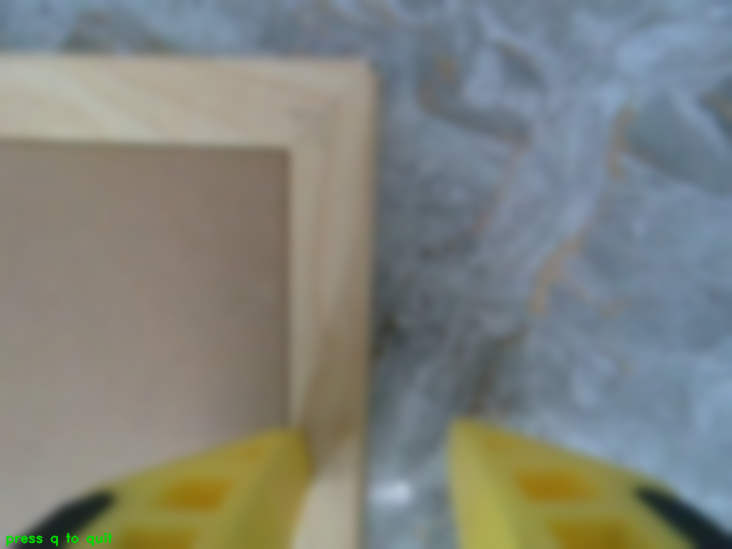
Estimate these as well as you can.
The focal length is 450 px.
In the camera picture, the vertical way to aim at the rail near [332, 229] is up.
